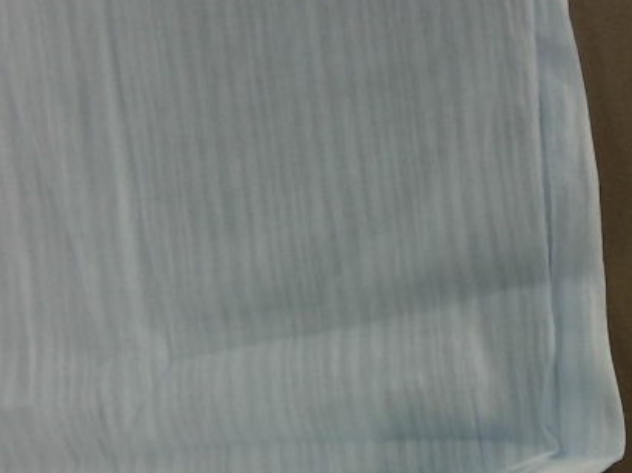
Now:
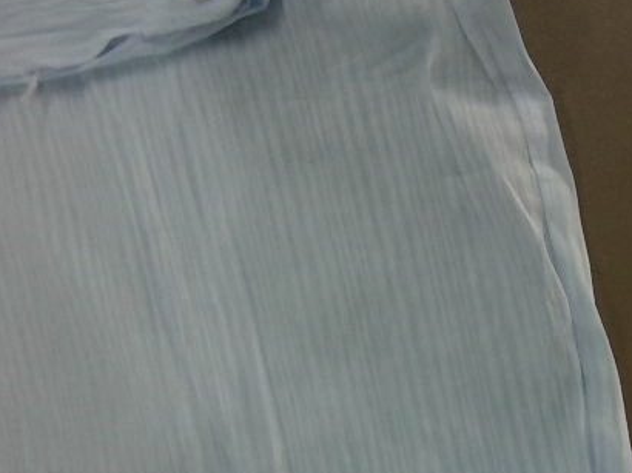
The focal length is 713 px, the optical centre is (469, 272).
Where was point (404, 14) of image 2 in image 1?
out of view
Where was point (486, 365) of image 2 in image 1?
[416, 93]
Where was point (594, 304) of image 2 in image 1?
[566, 13]
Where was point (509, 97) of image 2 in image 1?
out of view
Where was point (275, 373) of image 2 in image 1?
[129, 92]
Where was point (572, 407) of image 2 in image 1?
[526, 150]
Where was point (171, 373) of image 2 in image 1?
out of view
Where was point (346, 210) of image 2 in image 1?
out of view
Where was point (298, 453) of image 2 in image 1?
[152, 202]
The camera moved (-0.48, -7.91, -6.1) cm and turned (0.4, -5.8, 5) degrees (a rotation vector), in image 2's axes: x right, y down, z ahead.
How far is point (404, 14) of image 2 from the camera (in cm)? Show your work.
Match in image 1: out of view, so can't triangulate
Estimated depth ≈ 24.9 cm
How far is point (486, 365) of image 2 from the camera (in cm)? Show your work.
Match in image 1: (416, 93)
Lens distortion: small
Without the rotation = (416, 93) rotated by (-0.4, 5.8, -5) degrees = (473, 101)
Disparity in y = 101 − 365 = -264 px
Pixels from centre = 101 − 272 = -171 px
Depth = (focal length × move down − pixels from centre × move ahead) ÷ disparity = (713 × (-7.91) − (-171) × (-6.1)) ÷ (-264) = (-5639.83 − 1043.1) ÷ (-264) = -6682.93 ÷ (-264) = 25.3 cm
